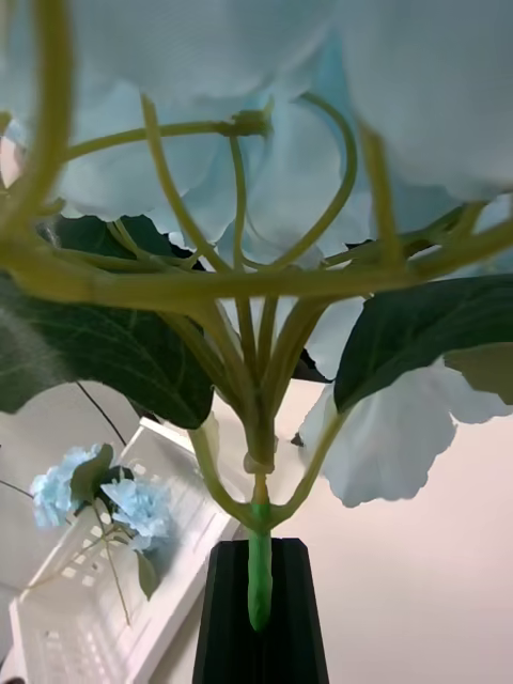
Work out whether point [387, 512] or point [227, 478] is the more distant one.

point [227, 478]

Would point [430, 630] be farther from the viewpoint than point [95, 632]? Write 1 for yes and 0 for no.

0

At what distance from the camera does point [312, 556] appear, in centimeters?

50.8

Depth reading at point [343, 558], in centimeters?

47.9

